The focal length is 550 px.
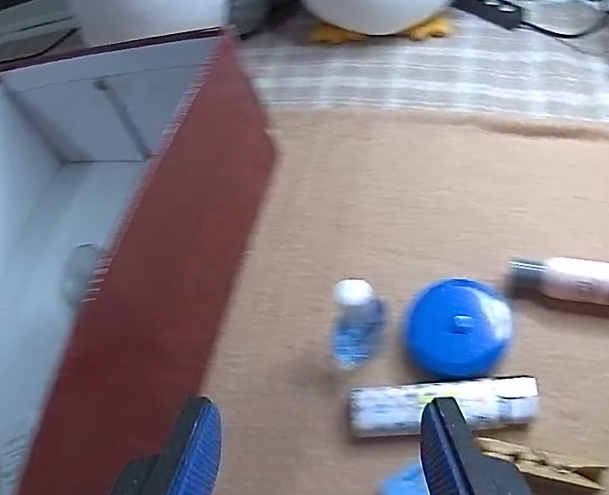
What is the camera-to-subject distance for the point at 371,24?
0.38 meters

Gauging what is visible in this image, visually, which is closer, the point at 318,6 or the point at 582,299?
the point at 582,299

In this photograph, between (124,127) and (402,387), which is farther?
(124,127)

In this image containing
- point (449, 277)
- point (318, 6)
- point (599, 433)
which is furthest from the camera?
point (318, 6)

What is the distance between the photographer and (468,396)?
229 mm

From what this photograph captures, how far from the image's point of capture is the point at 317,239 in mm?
308

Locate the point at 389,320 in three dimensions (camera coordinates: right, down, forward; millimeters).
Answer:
(42, 36, 271)

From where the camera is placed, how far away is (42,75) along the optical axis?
323 mm

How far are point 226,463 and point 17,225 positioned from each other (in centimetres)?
24.0

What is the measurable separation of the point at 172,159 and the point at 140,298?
0.06 metres

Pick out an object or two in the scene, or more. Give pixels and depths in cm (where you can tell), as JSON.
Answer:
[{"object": "wooden clothespin", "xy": [550, 463], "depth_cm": 20.3}, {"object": "blue round lid", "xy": [456, 328], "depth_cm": 24.5}, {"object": "small clear bottle", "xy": [357, 320]}, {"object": "white printed tube", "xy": [493, 403], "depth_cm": 22.4}, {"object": "pink-white bottle", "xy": [586, 281], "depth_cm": 23.7}]

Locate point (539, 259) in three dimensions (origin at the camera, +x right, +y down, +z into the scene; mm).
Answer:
(121, 5, 268)

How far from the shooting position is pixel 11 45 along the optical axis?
58.0cm

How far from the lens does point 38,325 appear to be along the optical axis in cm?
32.2

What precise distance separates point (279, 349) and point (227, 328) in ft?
0.11

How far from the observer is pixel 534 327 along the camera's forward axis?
0.25m

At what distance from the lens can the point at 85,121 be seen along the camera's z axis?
0.36 metres

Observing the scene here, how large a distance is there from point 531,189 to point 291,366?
165 mm
